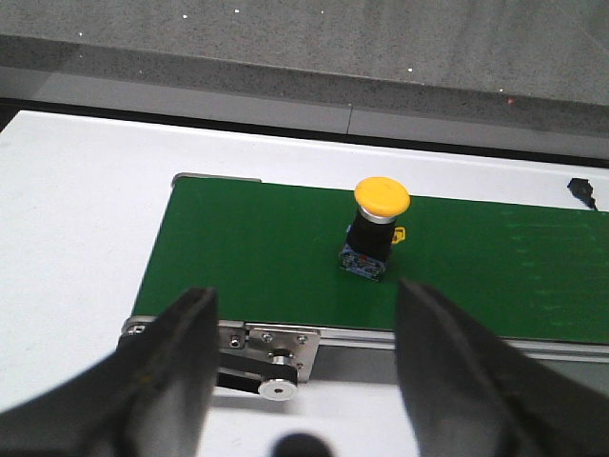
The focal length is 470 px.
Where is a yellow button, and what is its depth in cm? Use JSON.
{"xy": [383, 197], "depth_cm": 32.4}
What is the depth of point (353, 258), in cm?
35.4
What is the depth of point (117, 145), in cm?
55.9
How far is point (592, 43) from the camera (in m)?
0.715
